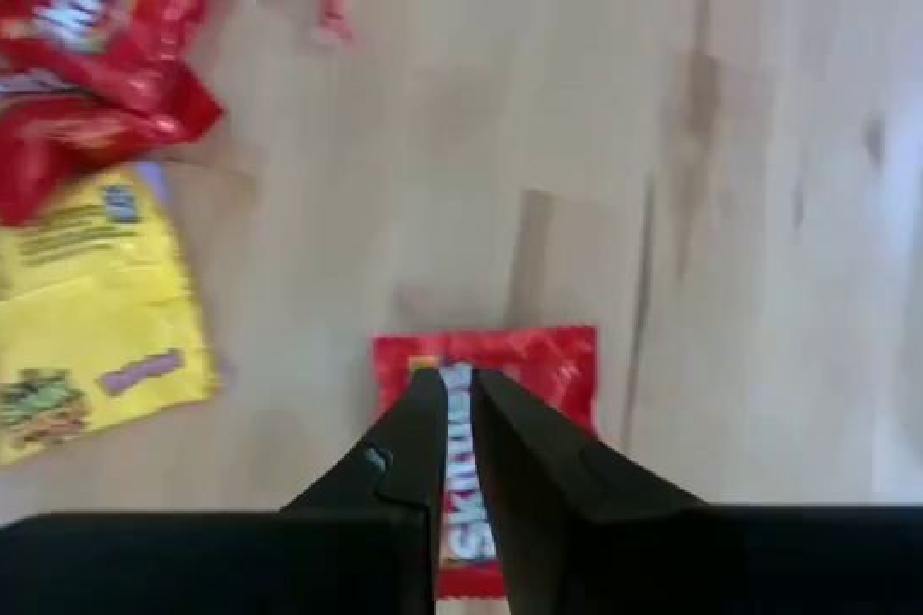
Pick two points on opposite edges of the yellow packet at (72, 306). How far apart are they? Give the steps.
Real size ~ 6.5 cm
Edges: (44, 211), (108, 426)
Size in the image = sqrt((108 - 44)**2 + (426 - 211)**2) = 224 px
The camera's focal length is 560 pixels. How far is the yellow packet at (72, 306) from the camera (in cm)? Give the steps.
Distance from the camera = focal length * real size / size in the image = 560 * 6.5 / 224 = 16.2 cm
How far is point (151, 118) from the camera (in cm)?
17.2
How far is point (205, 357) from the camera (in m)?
0.169
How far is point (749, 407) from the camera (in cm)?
18.6
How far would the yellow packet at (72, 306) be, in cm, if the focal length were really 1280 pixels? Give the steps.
Distance from the camera = focal length * real size / size in the image = 1280 * 6.5 / 224 = 37.1 cm
